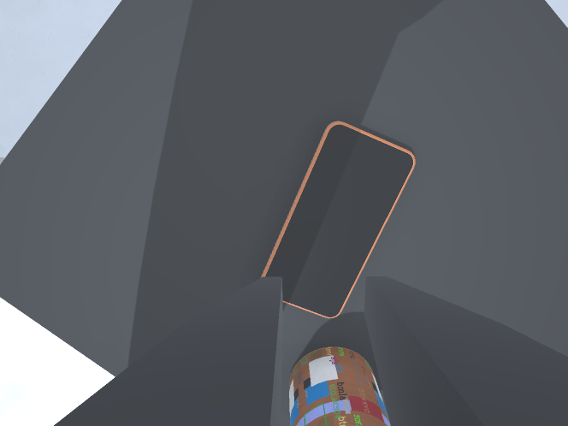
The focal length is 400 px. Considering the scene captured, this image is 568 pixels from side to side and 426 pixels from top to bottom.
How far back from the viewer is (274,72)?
0.282 meters

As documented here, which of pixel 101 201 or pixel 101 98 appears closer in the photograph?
pixel 101 98

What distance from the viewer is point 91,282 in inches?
12.76

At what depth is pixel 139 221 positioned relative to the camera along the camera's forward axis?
0.310 metres

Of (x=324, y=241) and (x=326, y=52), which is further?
(x=324, y=241)

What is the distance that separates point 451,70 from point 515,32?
0.049 m

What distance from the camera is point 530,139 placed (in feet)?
0.971

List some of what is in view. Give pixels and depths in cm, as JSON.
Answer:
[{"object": "can", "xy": [336, 399], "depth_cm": 27.8}, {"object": "phone", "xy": [338, 217], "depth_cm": 30.2}]

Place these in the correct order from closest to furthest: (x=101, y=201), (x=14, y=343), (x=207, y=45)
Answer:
(x=207, y=45)
(x=101, y=201)
(x=14, y=343)

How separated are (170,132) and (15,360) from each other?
0.785 feet

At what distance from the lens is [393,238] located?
12.44 inches

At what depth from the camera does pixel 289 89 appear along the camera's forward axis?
0.285 m

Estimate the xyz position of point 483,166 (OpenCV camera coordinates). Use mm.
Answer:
(151, -35, 301)

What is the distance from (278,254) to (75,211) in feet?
0.518

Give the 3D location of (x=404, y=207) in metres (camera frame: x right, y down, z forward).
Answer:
(0.093, -0.004, 0.309)

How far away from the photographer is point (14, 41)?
1.058 meters

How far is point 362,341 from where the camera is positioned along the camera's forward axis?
1.119 feet

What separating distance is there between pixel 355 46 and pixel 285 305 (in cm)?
20.5
